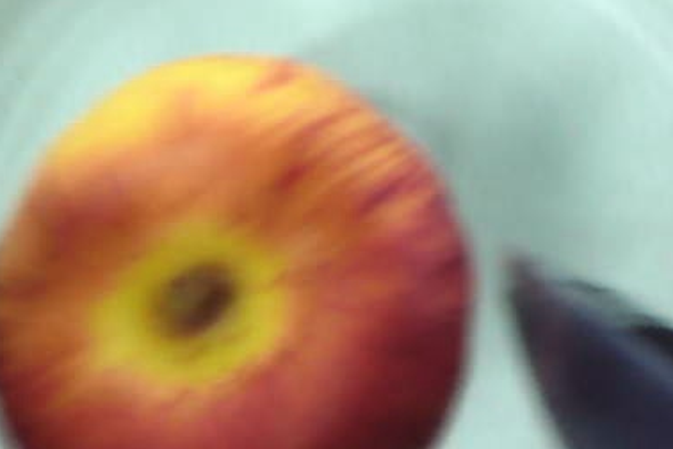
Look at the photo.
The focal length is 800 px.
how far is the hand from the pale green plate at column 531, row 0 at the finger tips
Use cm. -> 8.2
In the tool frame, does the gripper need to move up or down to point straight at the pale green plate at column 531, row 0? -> up
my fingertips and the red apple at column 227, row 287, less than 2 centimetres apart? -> No
